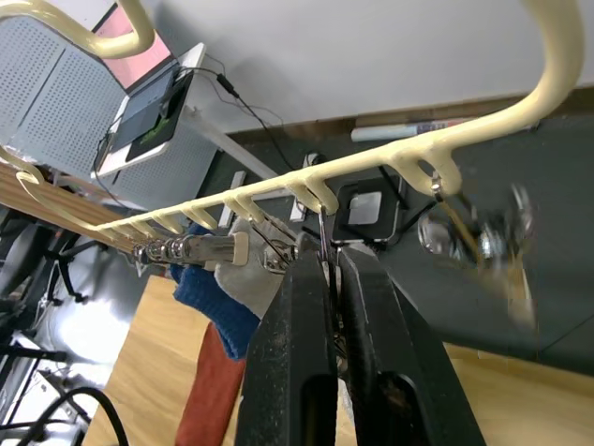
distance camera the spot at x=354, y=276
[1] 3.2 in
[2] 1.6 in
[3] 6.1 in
[1] 3.2 in
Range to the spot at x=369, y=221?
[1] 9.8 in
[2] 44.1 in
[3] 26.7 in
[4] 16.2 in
[2] 44.1 in
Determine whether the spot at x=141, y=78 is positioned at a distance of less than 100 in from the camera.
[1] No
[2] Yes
[2] Yes
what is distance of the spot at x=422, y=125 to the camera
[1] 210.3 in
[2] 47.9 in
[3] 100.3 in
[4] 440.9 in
[2] 47.9 in
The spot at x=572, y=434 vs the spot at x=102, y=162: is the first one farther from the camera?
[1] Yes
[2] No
[2] No
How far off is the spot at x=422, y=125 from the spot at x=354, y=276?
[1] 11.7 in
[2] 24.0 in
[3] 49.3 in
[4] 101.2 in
[3] 49.3 in
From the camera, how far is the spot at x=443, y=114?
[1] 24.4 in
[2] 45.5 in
[2] 45.5 in
